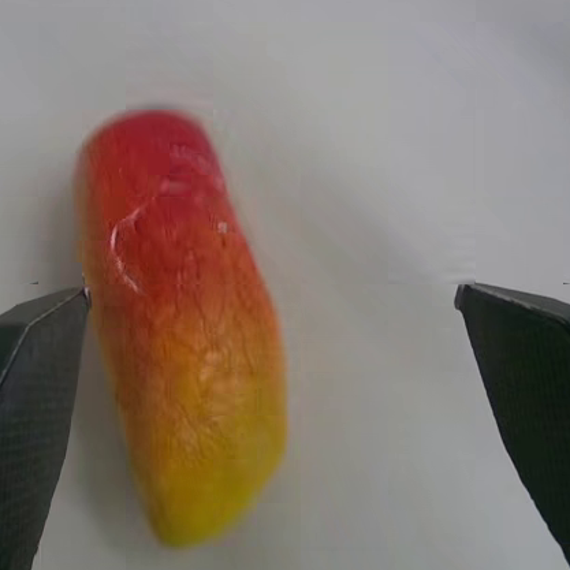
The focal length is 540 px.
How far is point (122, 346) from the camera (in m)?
0.135
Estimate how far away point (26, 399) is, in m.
0.070
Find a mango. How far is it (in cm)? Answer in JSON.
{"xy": [181, 345], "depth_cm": 13.0}
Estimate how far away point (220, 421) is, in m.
0.128
